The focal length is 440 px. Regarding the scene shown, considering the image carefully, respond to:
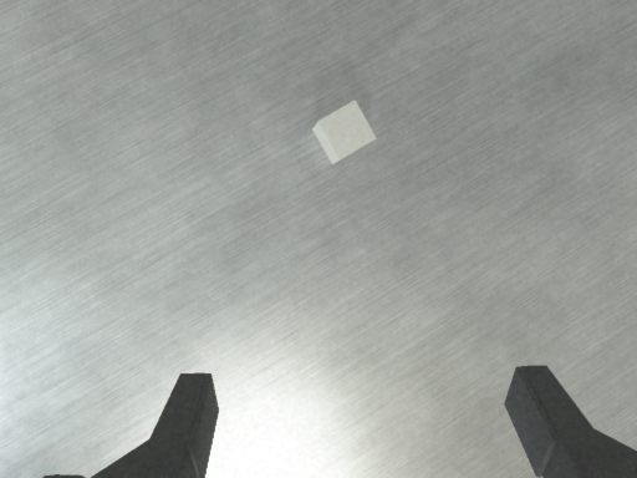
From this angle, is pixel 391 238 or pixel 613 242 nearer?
pixel 391 238

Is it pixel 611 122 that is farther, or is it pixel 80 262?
pixel 611 122

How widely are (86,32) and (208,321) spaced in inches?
8.39

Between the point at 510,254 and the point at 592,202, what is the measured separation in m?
0.08

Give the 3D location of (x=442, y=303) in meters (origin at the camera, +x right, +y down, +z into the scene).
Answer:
(0.096, 0.050, 0.342)

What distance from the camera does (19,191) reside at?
11.60 inches

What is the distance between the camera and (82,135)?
0.30 m

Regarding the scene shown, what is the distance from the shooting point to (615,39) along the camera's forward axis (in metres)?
0.35

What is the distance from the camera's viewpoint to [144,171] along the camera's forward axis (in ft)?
1.00

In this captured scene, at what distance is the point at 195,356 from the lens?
318mm

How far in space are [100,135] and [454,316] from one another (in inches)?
11.45

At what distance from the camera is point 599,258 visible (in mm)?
359

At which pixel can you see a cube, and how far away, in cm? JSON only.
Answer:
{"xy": [344, 132], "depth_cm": 29.3}

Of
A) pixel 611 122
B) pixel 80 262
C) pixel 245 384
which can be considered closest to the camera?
pixel 80 262

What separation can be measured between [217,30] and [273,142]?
8.5cm

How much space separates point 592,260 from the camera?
35.8 cm

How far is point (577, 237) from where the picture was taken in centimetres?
35.5

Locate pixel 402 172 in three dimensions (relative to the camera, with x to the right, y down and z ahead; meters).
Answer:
(0.063, -0.050, 0.331)
